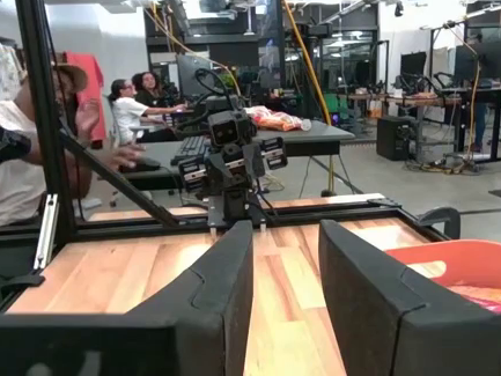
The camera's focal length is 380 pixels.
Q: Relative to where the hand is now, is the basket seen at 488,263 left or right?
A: Easy: right.
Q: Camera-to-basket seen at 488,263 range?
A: 43 centimetres.
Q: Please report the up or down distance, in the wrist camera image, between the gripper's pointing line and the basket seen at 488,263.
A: Estimate: 20 centimetres down.
